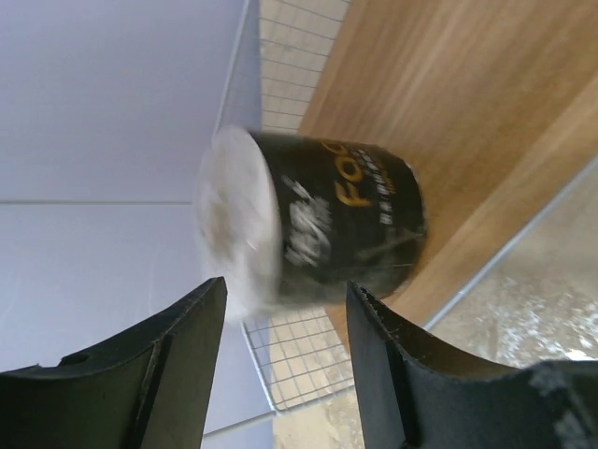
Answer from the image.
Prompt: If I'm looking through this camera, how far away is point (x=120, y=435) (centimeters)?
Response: around 6.3 centimeters

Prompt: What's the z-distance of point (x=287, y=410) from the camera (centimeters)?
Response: around 24.5 centimeters

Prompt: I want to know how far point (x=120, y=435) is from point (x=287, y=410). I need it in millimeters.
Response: around 203 millimeters

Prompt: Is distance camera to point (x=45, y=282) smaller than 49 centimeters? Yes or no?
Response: yes

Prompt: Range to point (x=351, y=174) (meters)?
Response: around 0.186 meters

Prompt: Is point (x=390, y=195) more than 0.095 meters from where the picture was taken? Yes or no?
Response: yes

